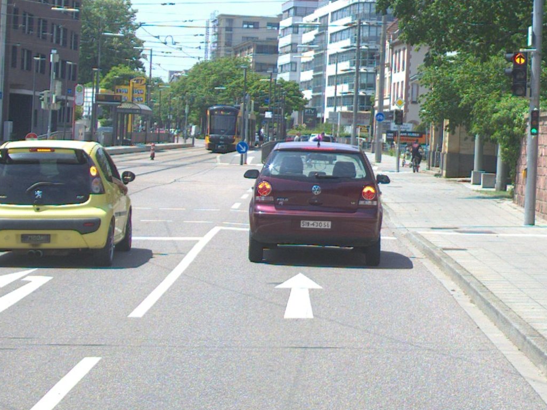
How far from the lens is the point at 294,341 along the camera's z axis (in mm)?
13848

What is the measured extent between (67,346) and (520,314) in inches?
150

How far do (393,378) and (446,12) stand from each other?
32840 mm

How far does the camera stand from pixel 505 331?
48.3 ft

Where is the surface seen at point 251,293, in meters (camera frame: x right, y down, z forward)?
(-0.22, 0.86, 17.85)

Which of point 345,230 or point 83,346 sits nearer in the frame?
point 83,346

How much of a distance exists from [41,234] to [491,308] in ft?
20.8

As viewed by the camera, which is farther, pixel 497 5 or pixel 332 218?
pixel 497 5

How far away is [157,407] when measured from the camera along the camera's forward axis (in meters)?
10.5

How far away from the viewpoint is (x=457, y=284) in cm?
1926

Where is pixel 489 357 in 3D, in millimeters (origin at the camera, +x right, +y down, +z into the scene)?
(1531, 1071, 12926)

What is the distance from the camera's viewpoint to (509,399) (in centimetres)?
1079

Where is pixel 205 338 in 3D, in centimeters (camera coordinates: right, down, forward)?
(-52, 101, 1393)

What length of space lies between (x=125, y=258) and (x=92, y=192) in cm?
84

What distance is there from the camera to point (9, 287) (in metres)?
18.2

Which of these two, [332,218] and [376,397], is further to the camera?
[332,218]

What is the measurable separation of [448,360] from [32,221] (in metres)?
9.01

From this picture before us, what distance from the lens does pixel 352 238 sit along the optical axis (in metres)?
21.5

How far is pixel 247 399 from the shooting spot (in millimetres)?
10689

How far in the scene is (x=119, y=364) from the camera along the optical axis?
40.5 feet

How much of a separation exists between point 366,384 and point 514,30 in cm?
3688

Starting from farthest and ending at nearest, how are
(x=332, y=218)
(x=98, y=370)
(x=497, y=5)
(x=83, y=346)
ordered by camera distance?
(x=497, y=5), (x=332, y=218), (x=83, y=346), (x=98, y=370)

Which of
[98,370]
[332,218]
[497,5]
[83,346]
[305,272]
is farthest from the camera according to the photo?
[497,5]
